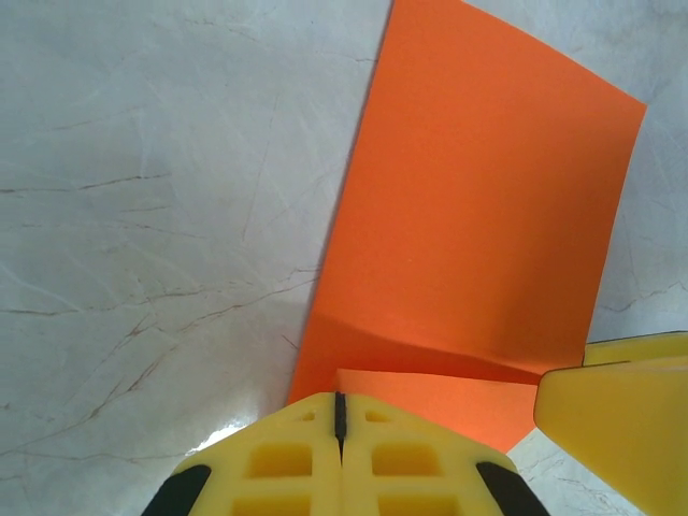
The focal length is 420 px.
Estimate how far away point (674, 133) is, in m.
0.191
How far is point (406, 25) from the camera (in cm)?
11.5
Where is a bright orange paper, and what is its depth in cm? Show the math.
Location: (464, 260)
Edge pixels: (436, 373), (526, 34)
Apparent span = √((526 − 436)² + (373 − 34)²) = 351 px
True span ≈ 11.4 cm
Distance = focal length × true span ÷ apparent span = 420 × 11.4 ÷ 351 = 13.6 cm
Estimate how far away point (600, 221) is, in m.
0.168
